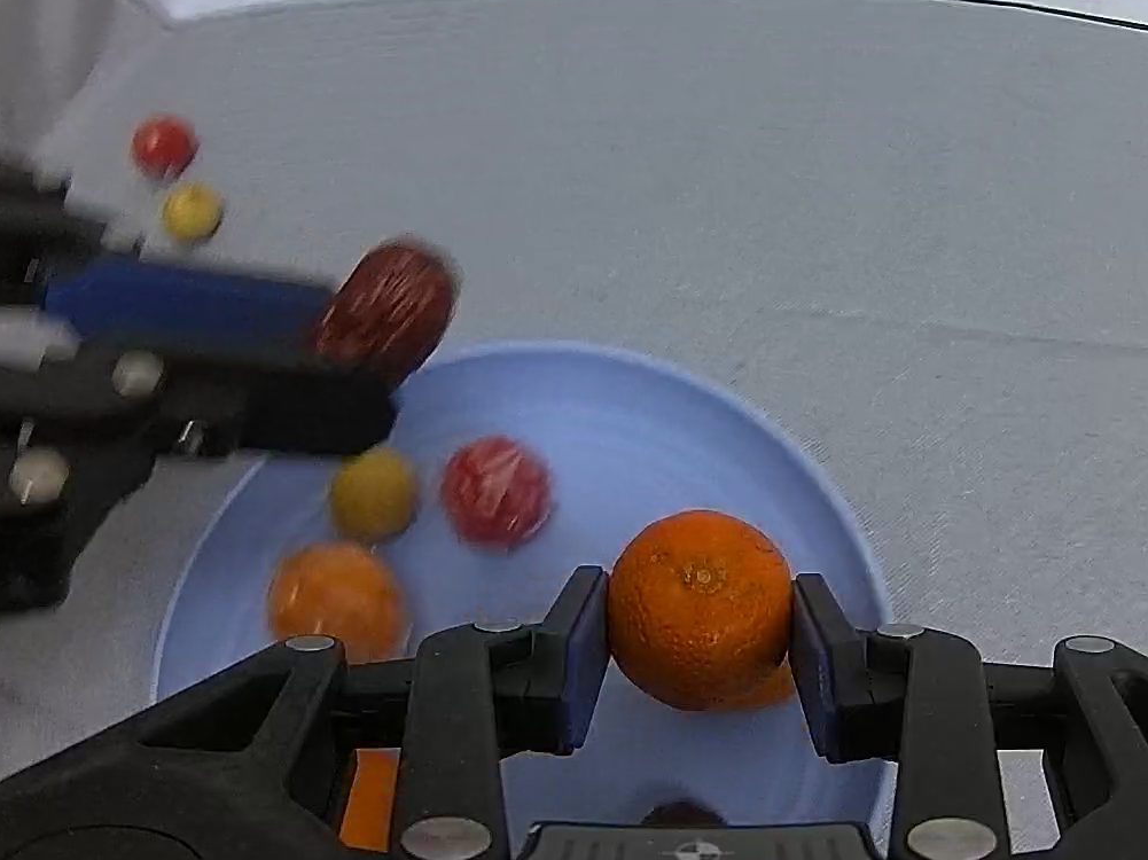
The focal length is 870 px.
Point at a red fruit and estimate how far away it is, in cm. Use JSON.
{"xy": [494, 489], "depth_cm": 22.2}
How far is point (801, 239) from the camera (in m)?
0.304
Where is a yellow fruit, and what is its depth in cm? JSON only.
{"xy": [374, 489], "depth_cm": 22.9}
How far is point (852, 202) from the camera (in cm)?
31.2
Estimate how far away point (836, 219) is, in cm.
30.8
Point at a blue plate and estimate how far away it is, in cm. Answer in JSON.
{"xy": [641, 442], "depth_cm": 24.6}
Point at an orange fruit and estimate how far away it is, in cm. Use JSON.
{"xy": [699, 592], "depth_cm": 13.5}
